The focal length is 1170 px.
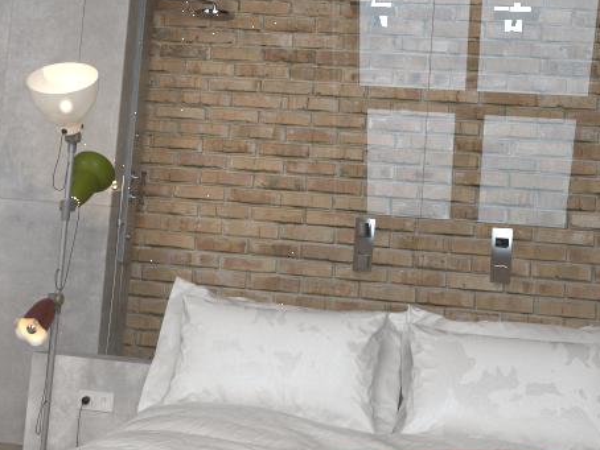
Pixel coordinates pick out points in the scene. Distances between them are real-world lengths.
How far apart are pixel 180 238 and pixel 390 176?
852 millimetres

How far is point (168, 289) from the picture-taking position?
4597 millimetres

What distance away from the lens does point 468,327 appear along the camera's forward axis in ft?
13.5

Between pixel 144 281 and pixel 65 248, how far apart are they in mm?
429

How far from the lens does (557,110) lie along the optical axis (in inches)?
174

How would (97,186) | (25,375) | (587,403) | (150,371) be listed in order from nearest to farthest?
(587,403) → (150,371) → (97,186) → (25,375)

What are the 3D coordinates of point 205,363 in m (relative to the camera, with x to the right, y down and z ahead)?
(-0.32, 0.46, 3.93)

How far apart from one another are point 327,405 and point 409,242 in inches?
34.3

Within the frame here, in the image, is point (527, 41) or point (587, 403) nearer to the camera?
point (587, 403)

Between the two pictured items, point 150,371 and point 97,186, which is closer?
point 150,371

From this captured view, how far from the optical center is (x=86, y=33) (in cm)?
469

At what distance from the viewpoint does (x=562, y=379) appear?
3825 millimetres

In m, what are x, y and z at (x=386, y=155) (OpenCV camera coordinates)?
(0.33, -0.27, 4.51)

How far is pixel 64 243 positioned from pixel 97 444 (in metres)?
1.23

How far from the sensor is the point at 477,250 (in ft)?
14.6

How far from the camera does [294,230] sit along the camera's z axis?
4.54 m

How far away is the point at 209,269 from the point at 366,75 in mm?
969

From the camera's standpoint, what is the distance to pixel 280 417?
12.1ft

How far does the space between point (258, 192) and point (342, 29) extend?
71 cm

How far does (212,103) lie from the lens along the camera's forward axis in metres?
4.61

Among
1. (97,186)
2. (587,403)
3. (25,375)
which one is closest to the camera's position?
(587,403)

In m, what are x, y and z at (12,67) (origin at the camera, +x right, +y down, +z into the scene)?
(-1.35, -0.74, 5.39)

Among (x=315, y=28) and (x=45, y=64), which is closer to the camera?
(x=315, y=28)
